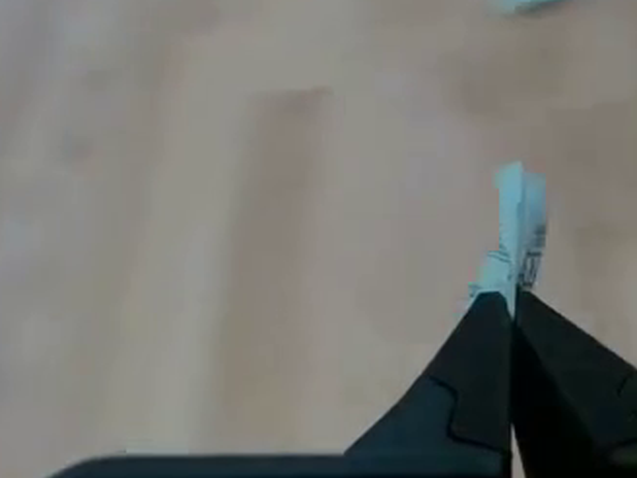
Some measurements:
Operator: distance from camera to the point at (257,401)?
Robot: Around 12.1 inches.
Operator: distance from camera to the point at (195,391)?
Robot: Around 12.5 inches.
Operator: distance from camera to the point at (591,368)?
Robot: Around 2.8 inches.
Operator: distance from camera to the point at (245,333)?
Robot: Around 12.7 inches.
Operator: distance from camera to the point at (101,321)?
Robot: Around 13.7 inches.
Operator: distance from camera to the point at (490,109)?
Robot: Around 13.0 inches.
